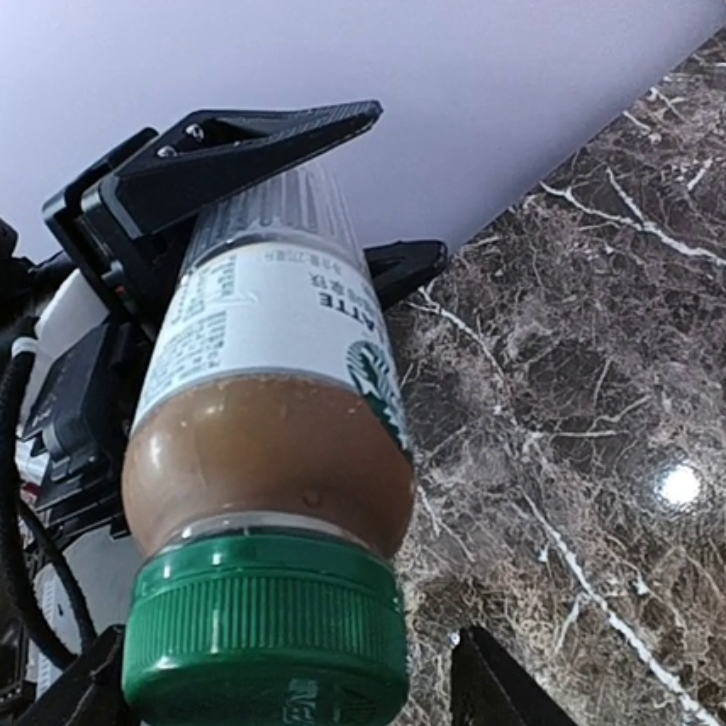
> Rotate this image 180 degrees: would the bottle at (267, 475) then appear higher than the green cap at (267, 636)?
no
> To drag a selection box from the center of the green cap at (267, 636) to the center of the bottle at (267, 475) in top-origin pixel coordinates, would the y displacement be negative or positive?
negative
